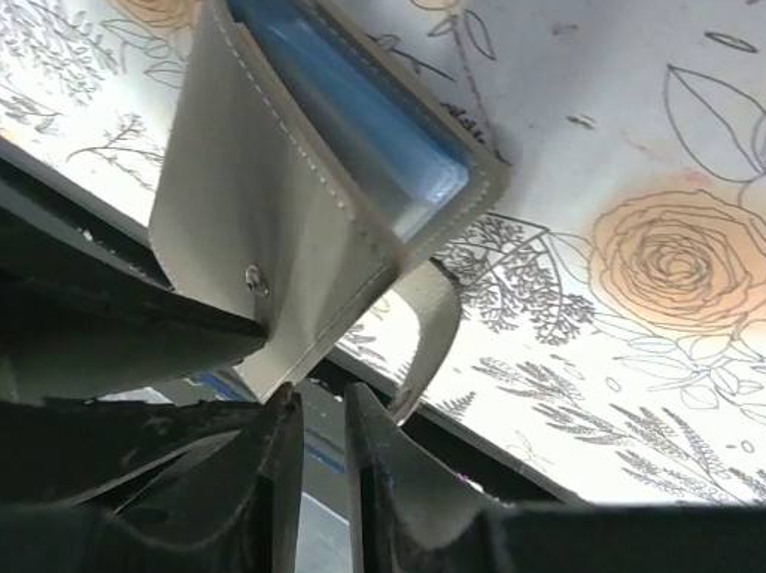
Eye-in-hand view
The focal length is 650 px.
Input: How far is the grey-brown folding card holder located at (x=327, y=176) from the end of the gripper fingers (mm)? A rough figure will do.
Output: ~51 millimeters.
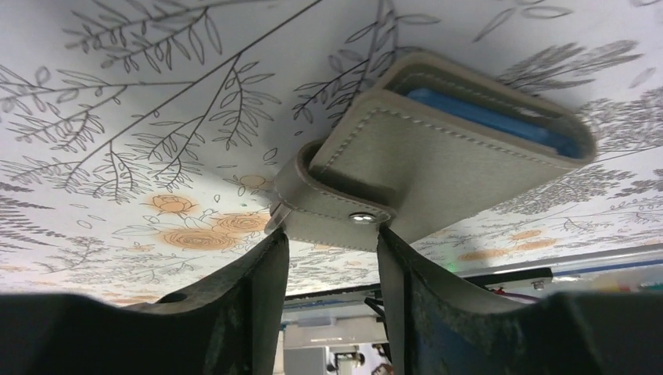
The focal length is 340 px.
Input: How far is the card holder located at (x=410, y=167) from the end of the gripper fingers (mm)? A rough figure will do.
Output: ~61 millimeters.
